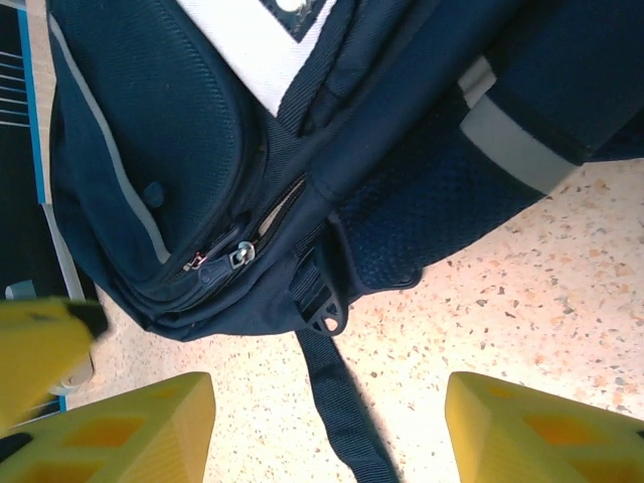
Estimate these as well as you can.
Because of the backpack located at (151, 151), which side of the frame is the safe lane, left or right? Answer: right
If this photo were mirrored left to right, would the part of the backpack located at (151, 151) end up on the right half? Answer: yes
